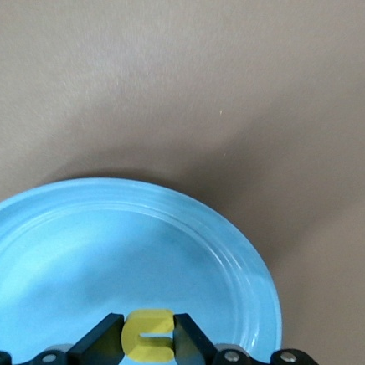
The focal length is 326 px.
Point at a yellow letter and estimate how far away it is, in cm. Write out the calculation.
Location: (133, 337)
Opposite edges: (147, 309), (147, 363)
Size in pixels = 363 - 309 = 54 px
Actual size ~ 2.3 cm
Depth = focal length * actual size / size in pixels = 326 * 2.3 / 54 = 13.9 cm
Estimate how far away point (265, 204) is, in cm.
19.0
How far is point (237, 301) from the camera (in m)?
0.191
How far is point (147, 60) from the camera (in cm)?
16.4
